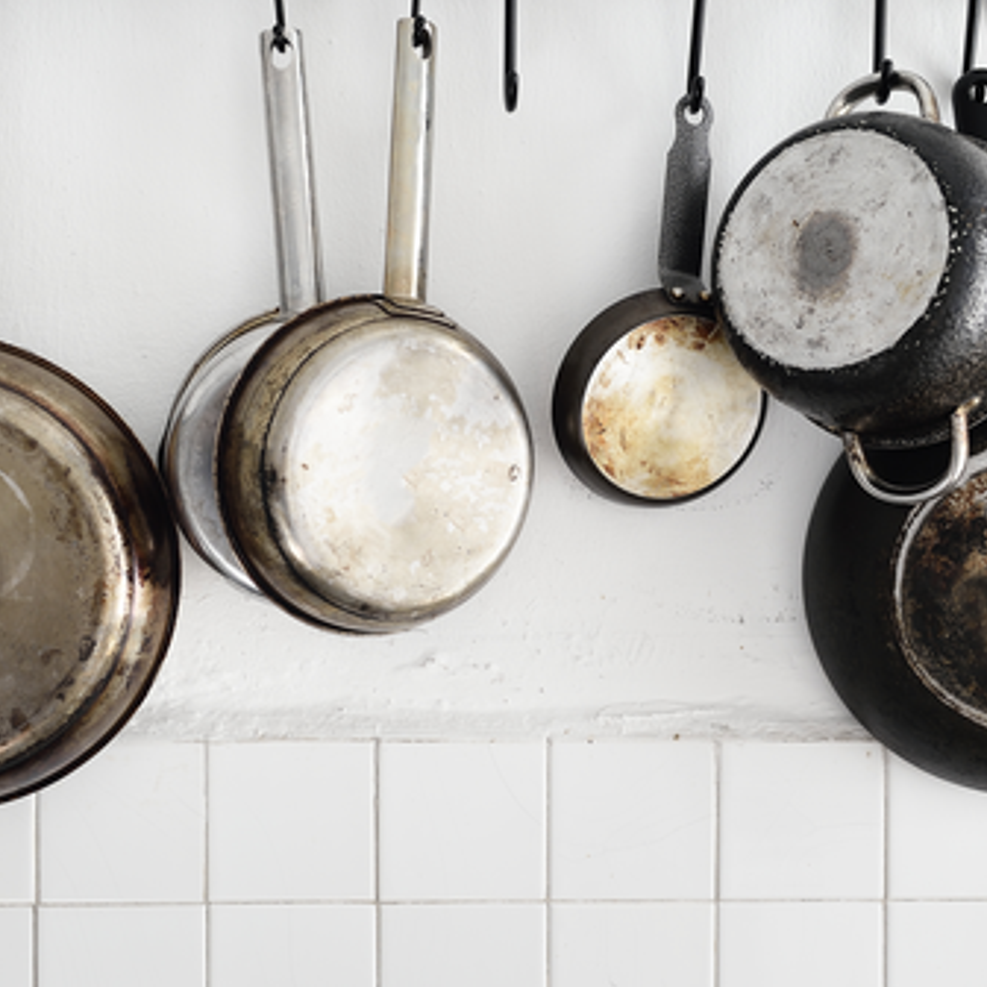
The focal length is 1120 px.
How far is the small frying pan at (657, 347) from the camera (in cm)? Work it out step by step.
Endpoints: (711, 111), (559, 450)
True size ≈ 26.7 cm
Size in the image = √((711 - 559)² + (450 - 111)²) = 372 px
Depth = focal length · true size / size in the image = 1120 · 26.7 / 372 = 80.4 cm
